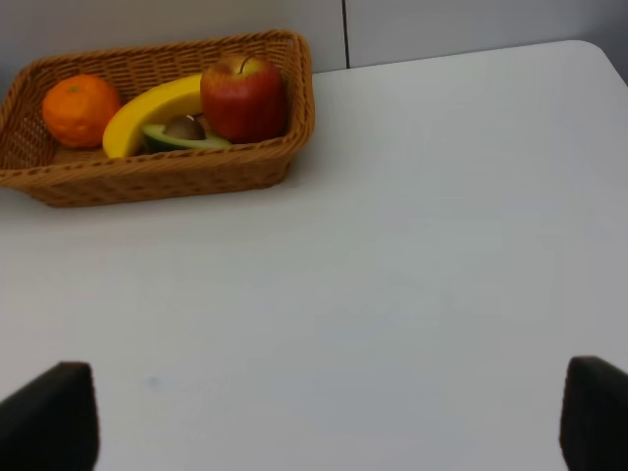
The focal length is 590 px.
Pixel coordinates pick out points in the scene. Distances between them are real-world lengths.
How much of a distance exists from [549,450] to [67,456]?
33.3 centimetres

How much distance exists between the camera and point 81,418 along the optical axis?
109mm

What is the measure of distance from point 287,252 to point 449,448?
201mm

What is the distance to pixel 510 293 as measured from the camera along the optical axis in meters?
0.44

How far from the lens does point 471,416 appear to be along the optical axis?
0.38m

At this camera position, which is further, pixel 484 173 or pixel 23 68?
pixel 23 68

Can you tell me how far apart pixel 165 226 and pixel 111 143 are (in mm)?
92

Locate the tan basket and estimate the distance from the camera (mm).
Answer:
(148, 172), 485 mm

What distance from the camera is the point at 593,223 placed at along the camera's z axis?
0.48m

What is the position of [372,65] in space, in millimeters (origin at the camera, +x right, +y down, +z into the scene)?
(67, -195, 665)

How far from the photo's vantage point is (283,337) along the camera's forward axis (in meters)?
0.44

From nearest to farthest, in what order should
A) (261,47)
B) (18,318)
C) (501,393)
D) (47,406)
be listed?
1. (47,406)
2. (501,393)
3. (18,318)
4. (261,47)

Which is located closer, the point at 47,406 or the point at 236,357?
the point at 47,406

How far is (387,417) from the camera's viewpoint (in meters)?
0.39

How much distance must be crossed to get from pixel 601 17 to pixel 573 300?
1.216ft

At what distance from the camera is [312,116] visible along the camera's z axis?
50.7 cm

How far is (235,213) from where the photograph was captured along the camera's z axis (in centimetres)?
53.1

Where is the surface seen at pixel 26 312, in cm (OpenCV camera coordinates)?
(-23.0, 5.8, 48.0)
